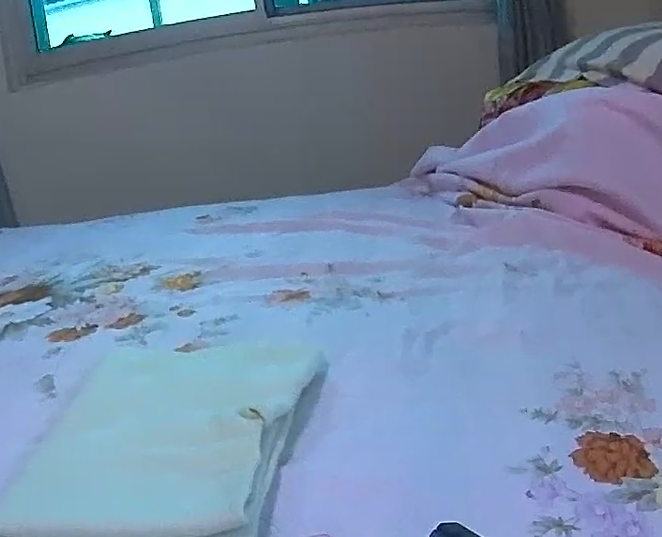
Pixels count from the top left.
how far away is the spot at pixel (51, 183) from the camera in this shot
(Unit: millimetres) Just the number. 2204
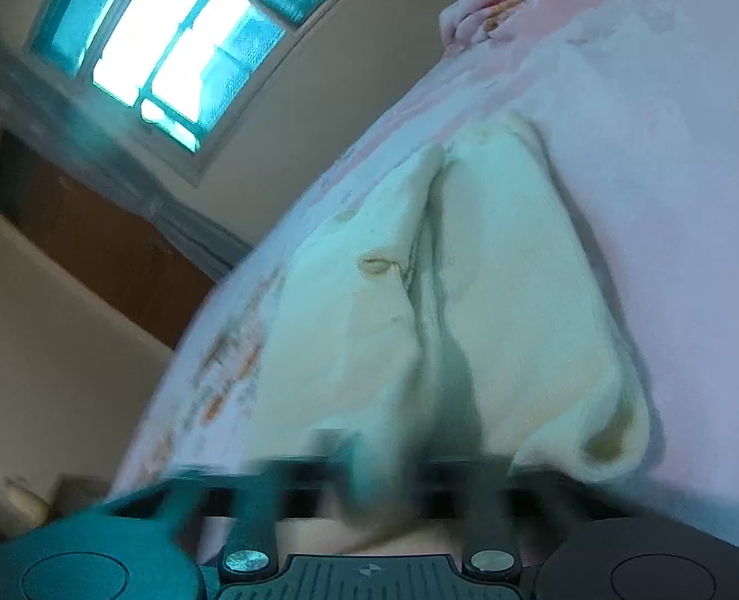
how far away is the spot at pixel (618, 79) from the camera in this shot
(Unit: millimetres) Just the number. 211
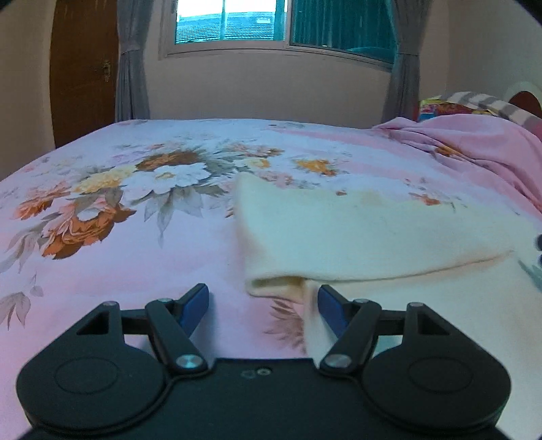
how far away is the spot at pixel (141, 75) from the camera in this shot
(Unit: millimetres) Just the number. 1325
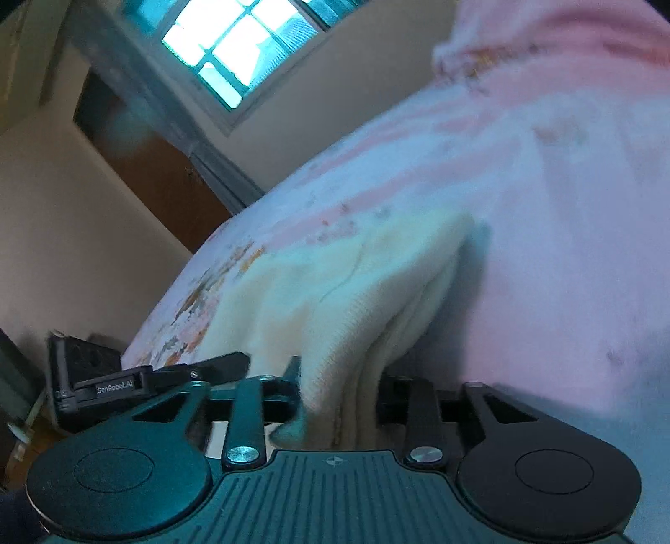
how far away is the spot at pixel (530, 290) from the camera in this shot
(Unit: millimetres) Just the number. 127
